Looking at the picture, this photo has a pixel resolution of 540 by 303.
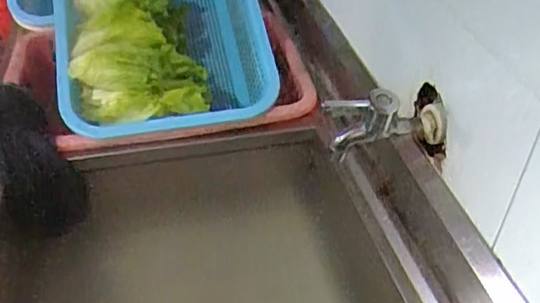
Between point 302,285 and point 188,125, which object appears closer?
point 188,125

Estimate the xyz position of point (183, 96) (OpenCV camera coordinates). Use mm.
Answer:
(-117, -75, 752)

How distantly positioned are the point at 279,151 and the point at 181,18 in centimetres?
29.4

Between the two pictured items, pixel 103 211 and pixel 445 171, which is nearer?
pixel 445 171

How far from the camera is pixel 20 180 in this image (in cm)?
74.8

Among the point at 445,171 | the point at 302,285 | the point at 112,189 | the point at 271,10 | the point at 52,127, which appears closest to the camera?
the point at 445,171

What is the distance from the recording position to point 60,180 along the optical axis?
752mm

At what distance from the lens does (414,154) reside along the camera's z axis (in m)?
0.59

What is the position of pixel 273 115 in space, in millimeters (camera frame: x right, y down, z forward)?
(5, -50, 780)

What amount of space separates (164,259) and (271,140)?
254mm

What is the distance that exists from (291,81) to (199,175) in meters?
0.20

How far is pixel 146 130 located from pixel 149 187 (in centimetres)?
9.9

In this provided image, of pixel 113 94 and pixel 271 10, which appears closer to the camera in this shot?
pixel 113 94

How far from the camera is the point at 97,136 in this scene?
72.2cm

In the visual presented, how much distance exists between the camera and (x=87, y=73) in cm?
73.8

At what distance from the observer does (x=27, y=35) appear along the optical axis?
93.8cm

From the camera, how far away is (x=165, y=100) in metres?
0.73

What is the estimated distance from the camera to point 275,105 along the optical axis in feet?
2.56

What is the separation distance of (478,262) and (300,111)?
375 mm

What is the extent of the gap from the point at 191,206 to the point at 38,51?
0.41 m

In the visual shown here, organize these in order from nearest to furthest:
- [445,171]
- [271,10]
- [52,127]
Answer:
1. [445,171]
2. [52,127]
3. [271,10]

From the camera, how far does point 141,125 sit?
722 mm

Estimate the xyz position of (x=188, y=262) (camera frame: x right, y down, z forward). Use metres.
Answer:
(-0.127, 0.173, 0.866)
